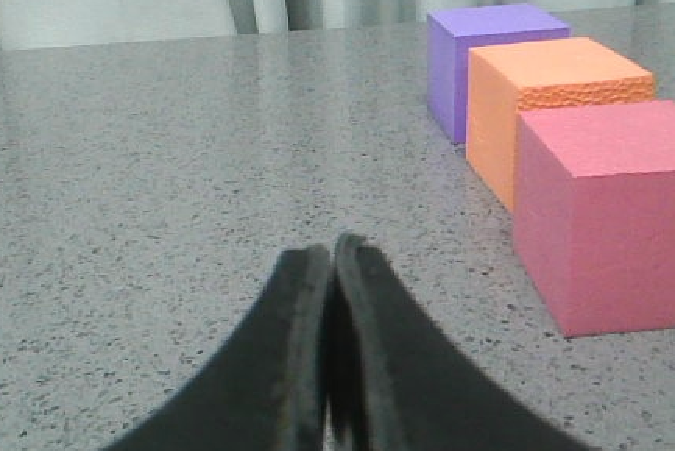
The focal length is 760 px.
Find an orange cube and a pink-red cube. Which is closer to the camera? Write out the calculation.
Orange cube: pixel (549, 100), depth ≈ 31.4 cm
Pink-red cube: pixel (638, 216), depth ≈ 24.1 cm
Depths: 24.1 < 31.4
Answer: pink-red cube
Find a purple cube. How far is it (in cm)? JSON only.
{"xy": [449, 74], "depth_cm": 40.9}
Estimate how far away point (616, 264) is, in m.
0.247
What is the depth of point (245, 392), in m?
0.073
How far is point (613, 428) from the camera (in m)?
0.217
